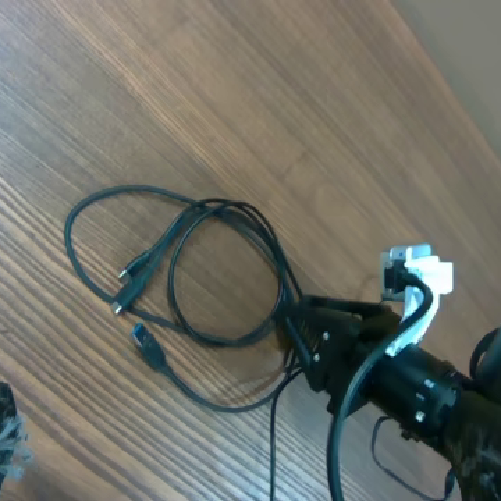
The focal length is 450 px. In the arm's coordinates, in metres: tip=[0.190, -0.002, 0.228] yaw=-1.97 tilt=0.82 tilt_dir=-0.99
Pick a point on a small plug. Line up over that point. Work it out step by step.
Small plug: at (146, 343)
Where the gripper would land: (45, 360)
Offset right in the picture: about 0.070 m
Offset up in the picture: about 0.012 m
Picture right, in the arm's axes = (cos(yaw), sin(yaw)) = (cos(-1.97), sin(-1.97)) = (-0.389, -0.921)
Picture up, in the arm's axes = (-sin(yaw), cos(yaw)) = (0.921, -0.389)
Move = offset right * picture right + offset up * picture up = 0.070 * (-0.389, -0.921) + 0.012 * (0.921, -0.389) = (-0.016, -0.069) m
Target = tip + move = (0.190, -0.002) + (-0.016, -0.069) = (0.174, -0.071) m
Length of the move = sqrt((-0.016)^2 + (-0.069)^2) = 0.071 m
Lined up to begin with (within 0.02 m)? 0.071 >= 0.02, so no
